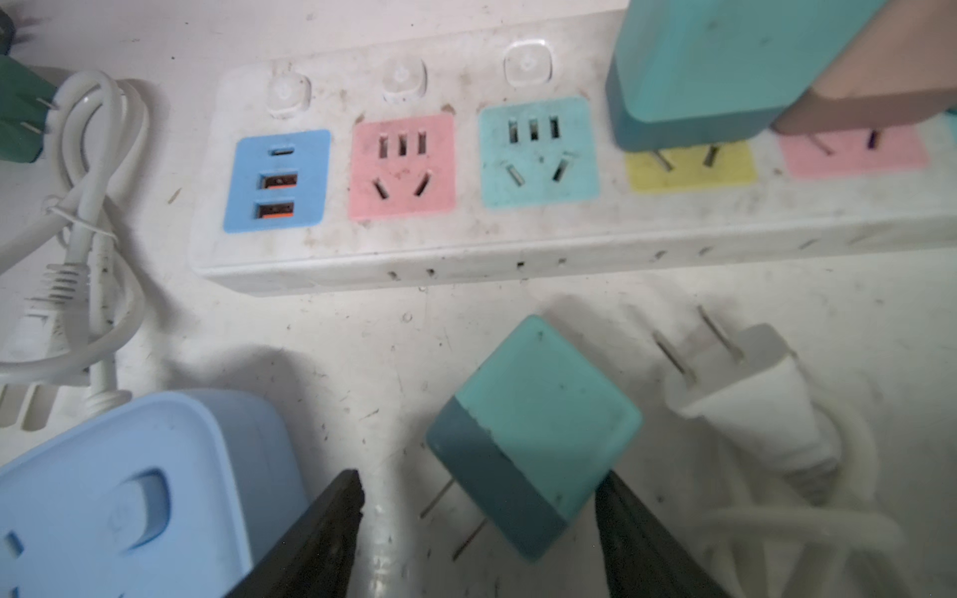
**Question:** To list the loose white plug at (745, 382) after the power strip when naming things across the image from one edge to the other, which edge, left or right, do you begin at?
**Answer:** left

**Question:** Which way, rightward or leftward in the camera's view, must the teal plug at (534, 440) be slid to knock into the loose white plug at (745, 382)?
**Answer:** rightward

**Question:** Suppose someone pokes the blue socket cube at (130, 491) so it slides left in the picture; does it go toward the centre or away from the centre of the frame?
**Answer:** away from the centre

**Question:** If the image's left-right axis were reversed, which side of the blue socket cube at (130, 491) would the free pink socket be on: right or left?
**Answer:** left

